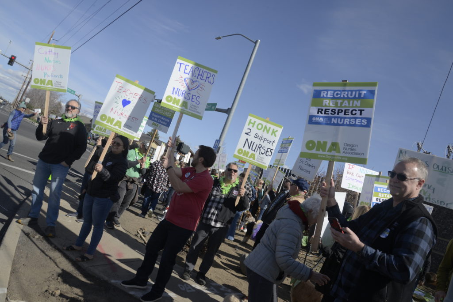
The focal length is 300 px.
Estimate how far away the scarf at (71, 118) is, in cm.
431.9
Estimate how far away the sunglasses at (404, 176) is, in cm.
171.0
